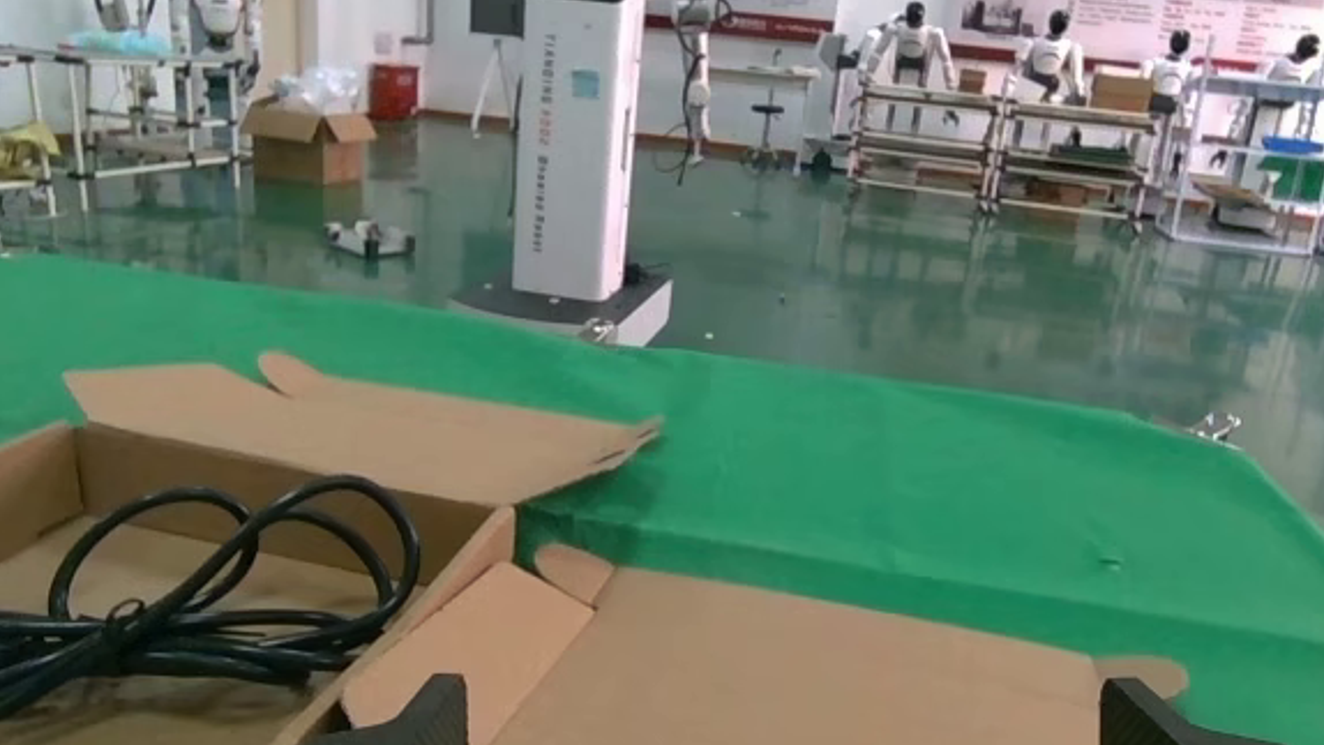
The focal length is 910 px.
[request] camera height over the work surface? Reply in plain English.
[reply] It's 27.7 cm up.
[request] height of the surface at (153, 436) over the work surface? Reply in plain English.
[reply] Its height is 5.2 cm.
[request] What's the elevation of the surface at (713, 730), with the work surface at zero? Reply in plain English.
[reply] Its height is 2.0 cm.
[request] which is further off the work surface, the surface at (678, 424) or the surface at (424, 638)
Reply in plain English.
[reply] The surface at (424, 638) is higher.
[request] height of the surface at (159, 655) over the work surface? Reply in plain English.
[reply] Its height is 3.0 cm.
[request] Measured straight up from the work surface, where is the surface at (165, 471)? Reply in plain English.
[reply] Its height is 3.5 cm.
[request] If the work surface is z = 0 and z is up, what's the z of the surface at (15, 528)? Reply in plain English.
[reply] It's 1.6 cm up.
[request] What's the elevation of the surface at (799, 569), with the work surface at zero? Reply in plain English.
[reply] Its height is 0.0 cm.
